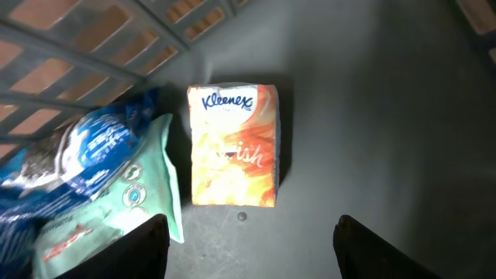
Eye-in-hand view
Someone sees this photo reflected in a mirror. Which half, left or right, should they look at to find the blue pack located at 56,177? right
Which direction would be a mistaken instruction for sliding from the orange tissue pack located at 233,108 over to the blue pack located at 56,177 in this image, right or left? right
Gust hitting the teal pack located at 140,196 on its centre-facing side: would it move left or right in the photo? left
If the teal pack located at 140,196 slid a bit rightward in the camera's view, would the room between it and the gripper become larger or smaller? smaller
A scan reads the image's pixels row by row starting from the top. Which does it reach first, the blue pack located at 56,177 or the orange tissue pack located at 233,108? the orange tissue pack
